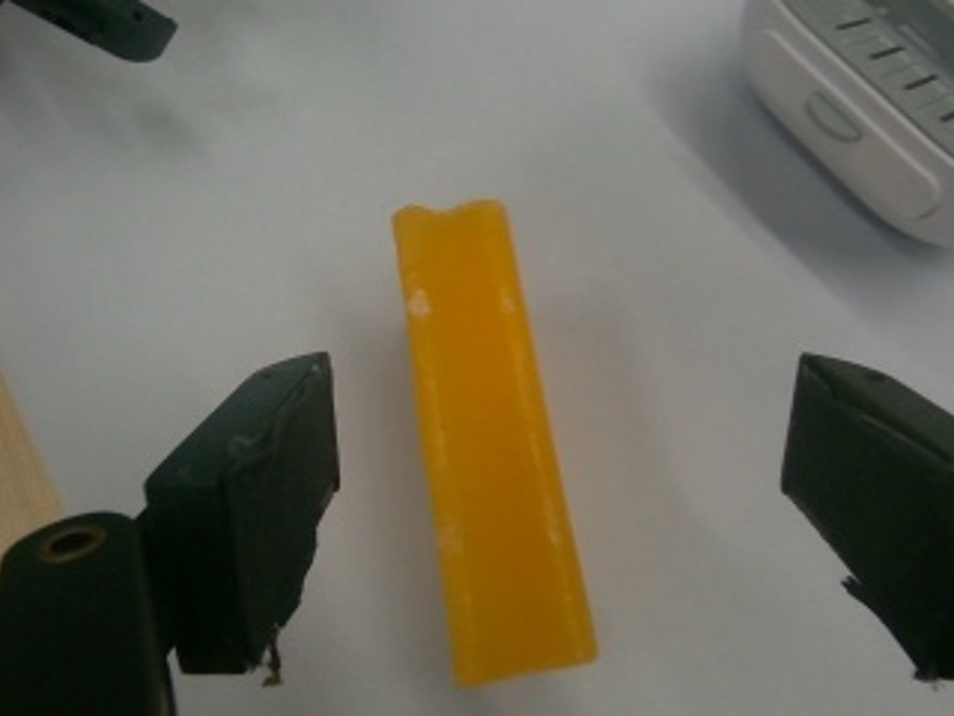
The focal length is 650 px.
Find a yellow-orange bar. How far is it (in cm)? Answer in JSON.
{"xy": [496, 448], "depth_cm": 14.6}
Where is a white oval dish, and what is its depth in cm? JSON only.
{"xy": [949, 102], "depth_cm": 23.0}
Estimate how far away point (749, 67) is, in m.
0.224
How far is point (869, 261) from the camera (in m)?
0.236
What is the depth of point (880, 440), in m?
0.076
